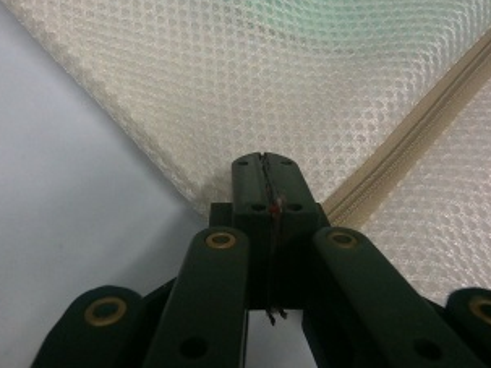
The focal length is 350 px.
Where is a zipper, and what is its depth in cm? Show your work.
Location: (444, 101)
Edge pixels: (436, 86), (460, 109)
Size in the image = sqrt((460 - 436)^2 + (109 - 86)^2) = 33 px
Real size ≈ 1.3 cm
Distance from the camera = focal length * real size / size in the image = 350 * 1.3 / 33 = 13.8 cm
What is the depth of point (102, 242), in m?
0.11
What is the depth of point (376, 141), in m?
0.12
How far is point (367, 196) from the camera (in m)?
0.10
